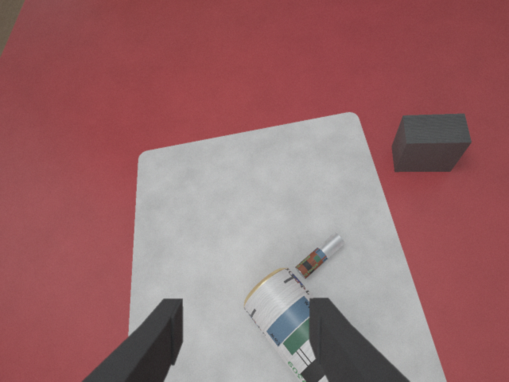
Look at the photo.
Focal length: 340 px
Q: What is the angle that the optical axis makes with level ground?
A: 62°.
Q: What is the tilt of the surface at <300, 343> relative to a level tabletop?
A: 17°.
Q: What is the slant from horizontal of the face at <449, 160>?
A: 90°.
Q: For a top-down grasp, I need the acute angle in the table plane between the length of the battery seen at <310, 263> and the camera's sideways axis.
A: 39°.
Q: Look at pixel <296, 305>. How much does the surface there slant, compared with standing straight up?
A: 71°.
